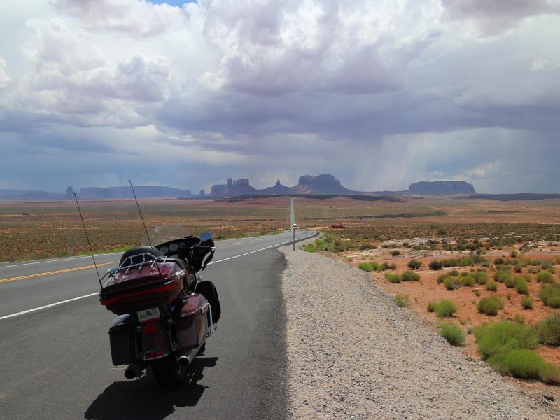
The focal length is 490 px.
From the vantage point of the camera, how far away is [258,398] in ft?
17.0

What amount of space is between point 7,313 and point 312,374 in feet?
21.1

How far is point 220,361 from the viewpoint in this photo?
21.2 feet

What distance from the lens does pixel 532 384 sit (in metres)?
8.35

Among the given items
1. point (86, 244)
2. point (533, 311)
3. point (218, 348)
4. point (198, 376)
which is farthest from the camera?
point (86, 244)

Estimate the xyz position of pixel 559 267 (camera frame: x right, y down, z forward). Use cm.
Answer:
(1465, 300, 2578)

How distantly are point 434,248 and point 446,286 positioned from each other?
74.1 feet

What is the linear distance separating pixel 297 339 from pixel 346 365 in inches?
50.1

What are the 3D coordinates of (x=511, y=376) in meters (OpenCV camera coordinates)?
(4.06, 2.93, 8.61)

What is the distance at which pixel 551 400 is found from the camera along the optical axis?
7.54 metres

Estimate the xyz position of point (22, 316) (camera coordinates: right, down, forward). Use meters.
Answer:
(-4.82, 1.99, 8.97)

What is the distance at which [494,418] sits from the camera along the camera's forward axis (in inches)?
217

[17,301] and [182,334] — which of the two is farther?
[17,301]

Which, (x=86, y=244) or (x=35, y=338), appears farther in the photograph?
(x=86, y=244)

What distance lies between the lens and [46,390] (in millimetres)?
5266

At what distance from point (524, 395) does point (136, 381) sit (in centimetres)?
555

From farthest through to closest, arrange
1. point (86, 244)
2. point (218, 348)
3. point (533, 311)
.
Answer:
point (86, 244) → point (533, 311) → point (218, 348)

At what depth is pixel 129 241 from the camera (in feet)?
167

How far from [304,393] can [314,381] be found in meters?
0.46

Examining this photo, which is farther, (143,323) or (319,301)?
(319,301)

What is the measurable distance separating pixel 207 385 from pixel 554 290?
51.0 feet

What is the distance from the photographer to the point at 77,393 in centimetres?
521

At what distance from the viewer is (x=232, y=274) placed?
1579 centimetres
